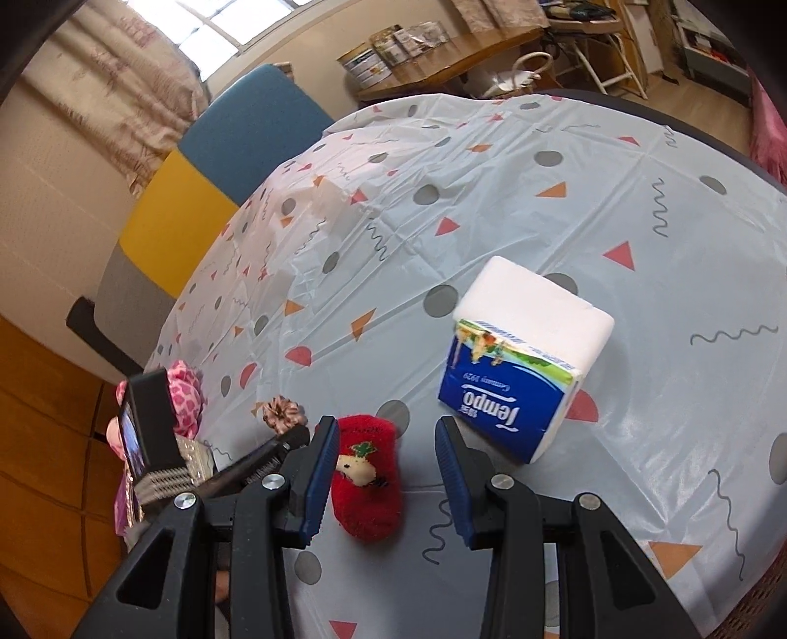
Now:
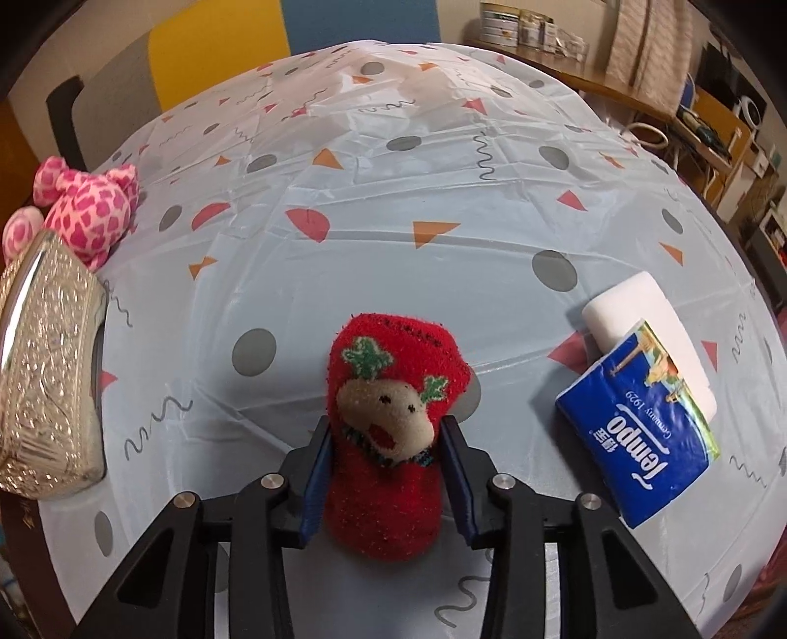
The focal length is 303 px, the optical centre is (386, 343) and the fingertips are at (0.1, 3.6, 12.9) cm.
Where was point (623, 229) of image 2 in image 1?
[496, 214]
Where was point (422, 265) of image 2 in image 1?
[363, 351]
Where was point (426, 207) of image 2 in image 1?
[355, 307]
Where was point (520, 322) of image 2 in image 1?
[422, 355]
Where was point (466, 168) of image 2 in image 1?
[370, 259]
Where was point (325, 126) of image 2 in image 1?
[281, 278]
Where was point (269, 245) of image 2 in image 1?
[284, 380]
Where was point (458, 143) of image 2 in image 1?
[360, 239]
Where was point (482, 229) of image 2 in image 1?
[389, 302]
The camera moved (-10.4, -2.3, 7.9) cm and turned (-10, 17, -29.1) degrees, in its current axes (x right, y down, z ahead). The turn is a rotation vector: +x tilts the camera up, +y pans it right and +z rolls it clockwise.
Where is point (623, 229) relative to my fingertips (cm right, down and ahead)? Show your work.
Match in image 1: (496, 214)
Lens distortion: too large to triangulate
Estimated depth ≈ 17.0 cm
Right of the camera ≈ 18.5 cm
Down from the camera ≈ -8.9 cm
From the fingertips = (right, down, depth) − fingertips = (18.5, -8.9, 17.0) − (0.1, 3.6, 12.9) = (18.4, -12.5, 4.1) cm
Between the fingers? no
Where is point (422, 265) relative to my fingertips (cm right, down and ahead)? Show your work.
Match in image 1: (363, 351)
Lens distortion: small
Without the rotation = (363, 351) rotated by (10, -17, 29.1) degrees = (283, 261)
Disparity in x = 283 − 422 = -139 px
Pixels from centre = 283 − 386 = -103 px
Depth = (focal length × move right − pixels from centre × move ahead) ÷ disparity = (303 × (-10.4) − (-103) × 7.9) ÷ (-139) = (-3151.2 − (-813.7)) ÷ (-139) = -2337.5 ÷ (-139) = 16.8 cm
Right of the camera = (x − centre x) × depth ÷ focal length = (422 − 386) × 16.8 ÷ 303 = 2.0 cm
Down from the camera = (y − centre y) × depth ÷ focal length = (265 − 343) × 16.8 ÷ 303 = -4.3 cm
From the fingertips = (right, down, depth) − fingertips = (2.0, -4.3, 16.8) − (0.1, 3.6, 12.9) = (1.9, -7.9, 3.9) cm
Between the fingers? no
